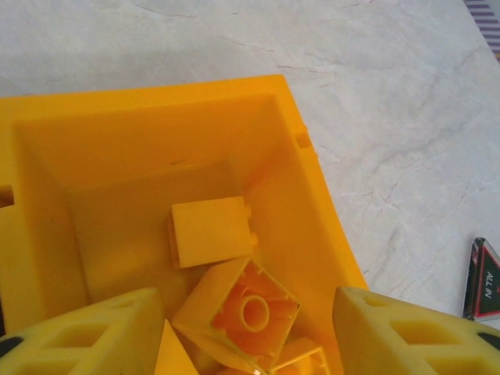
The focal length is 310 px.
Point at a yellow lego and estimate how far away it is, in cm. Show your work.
Pixel: (210, 230)
Edges: (205, 201), (215, 262)
Apparent size = sqrt((215 - 205)^2 + (262 - 201)^2) = 62 px
True size: about 3.1 cm
Depth = focal length * true size / apparent size = 310 * 3.1 / 62 = 15.5 cm
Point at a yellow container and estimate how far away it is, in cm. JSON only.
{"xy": [47, 126], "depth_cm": 11.3}
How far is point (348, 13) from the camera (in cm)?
29.0
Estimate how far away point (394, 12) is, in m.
0.31
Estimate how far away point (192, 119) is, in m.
0.14
